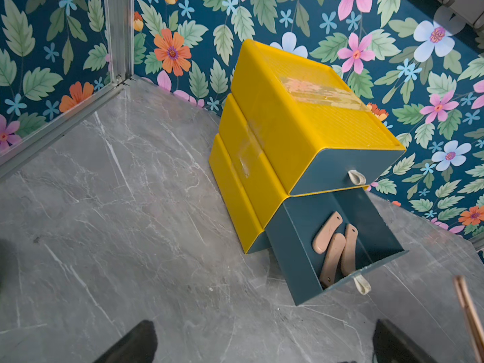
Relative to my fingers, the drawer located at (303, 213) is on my right.
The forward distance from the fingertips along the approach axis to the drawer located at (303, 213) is 26 centimeters.
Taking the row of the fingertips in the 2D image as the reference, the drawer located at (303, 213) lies above it.
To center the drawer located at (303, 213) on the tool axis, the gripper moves 6 centimeters right and 9 centimeters down.
